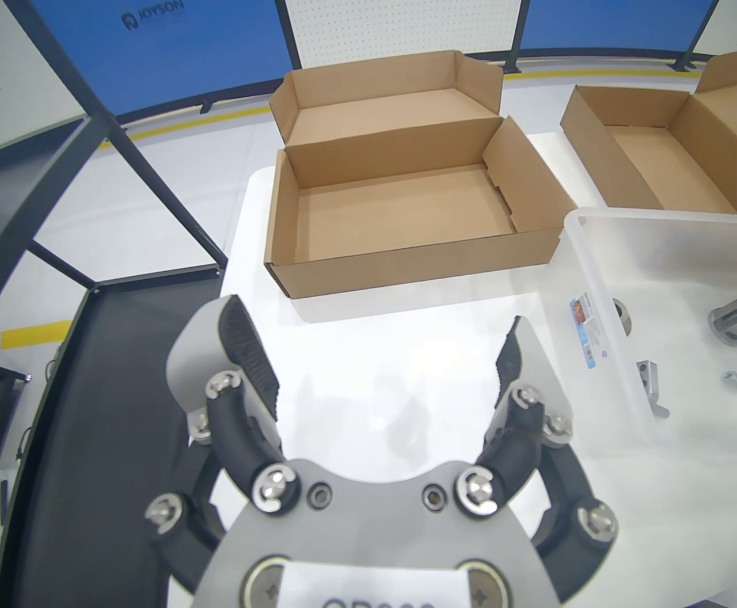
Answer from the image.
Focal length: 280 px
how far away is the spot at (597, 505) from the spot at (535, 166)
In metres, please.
About 0.357 m
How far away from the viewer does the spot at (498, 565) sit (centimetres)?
About 5.0 cm
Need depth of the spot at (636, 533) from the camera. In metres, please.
About 0.189 m
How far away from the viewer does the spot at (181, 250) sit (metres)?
About 1.089 m
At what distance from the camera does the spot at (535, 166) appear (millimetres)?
About 313 mm
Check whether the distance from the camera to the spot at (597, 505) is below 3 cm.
No
